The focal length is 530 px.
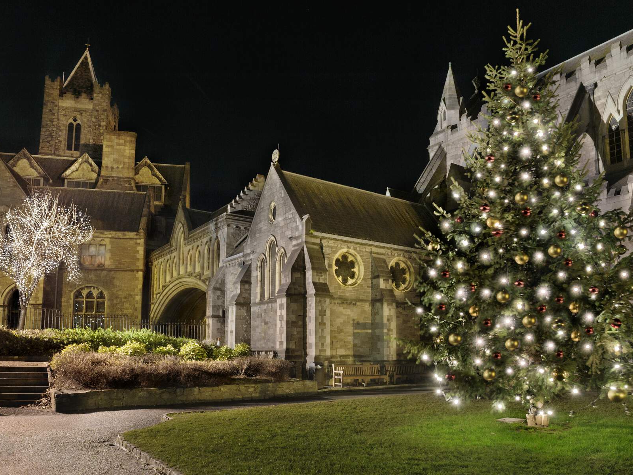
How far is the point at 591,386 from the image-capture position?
1006cm

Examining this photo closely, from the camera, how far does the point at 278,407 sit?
14037mm

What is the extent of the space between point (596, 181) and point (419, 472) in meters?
6.91

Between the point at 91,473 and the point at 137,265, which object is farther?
the point at 137,265

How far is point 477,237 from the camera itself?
1101 cm

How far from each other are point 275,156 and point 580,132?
1491 cm

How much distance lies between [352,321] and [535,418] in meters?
13.9

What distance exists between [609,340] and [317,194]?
1809cm

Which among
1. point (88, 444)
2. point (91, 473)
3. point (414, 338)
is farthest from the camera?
point (414, 338)

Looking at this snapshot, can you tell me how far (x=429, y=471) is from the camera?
7.14m

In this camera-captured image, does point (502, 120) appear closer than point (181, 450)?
No

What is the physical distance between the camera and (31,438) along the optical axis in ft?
33.6

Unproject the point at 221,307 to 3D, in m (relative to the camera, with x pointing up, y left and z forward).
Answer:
(-3.95, 5.36, 30.42)

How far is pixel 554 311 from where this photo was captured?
9.80m

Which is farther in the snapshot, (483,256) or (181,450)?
(483,256)

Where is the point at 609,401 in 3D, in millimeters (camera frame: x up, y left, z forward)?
(-4125, -7396, 13217)

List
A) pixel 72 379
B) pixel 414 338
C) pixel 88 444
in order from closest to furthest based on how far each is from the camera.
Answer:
1. pixel 88 444
2. pixel 72 379
3. pixel 414 338

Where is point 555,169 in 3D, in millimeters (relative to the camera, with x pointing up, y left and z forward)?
(1348, -4727, 10398)

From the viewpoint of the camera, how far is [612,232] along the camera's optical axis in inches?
401

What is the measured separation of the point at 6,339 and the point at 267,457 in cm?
1654

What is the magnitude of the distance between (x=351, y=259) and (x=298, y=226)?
306cm

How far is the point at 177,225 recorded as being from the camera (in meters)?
40.6

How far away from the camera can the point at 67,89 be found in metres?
62.1
